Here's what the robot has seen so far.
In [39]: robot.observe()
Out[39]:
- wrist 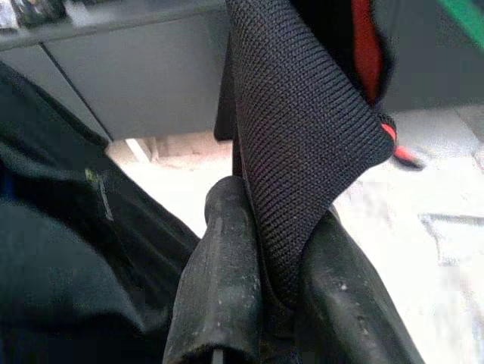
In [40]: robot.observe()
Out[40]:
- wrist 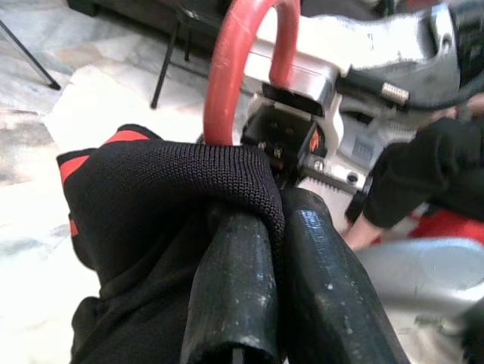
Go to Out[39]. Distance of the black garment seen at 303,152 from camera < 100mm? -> yes
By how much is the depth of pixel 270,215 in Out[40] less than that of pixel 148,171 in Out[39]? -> 1064mm
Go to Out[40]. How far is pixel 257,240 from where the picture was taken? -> 63mm
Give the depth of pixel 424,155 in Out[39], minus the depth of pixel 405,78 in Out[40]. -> 738mm
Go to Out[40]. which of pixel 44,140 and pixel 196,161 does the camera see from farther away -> pixel 44,140
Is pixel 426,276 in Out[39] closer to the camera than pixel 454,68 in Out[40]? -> no
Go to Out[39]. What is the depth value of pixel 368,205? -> 888mm
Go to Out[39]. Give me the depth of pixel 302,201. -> 61mm
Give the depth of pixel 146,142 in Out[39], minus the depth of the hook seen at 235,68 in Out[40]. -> 1054mm
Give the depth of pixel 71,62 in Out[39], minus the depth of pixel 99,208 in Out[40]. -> 612mm
